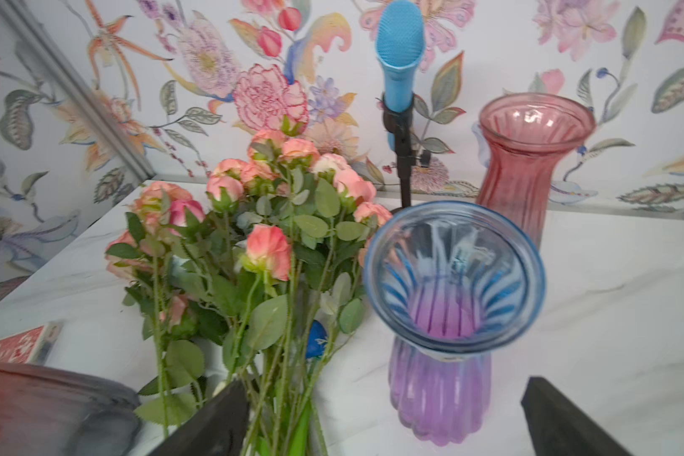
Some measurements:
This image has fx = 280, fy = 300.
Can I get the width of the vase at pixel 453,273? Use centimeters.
approx. 7 centimeters
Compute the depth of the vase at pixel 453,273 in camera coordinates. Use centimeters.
approx. 20 centimeters
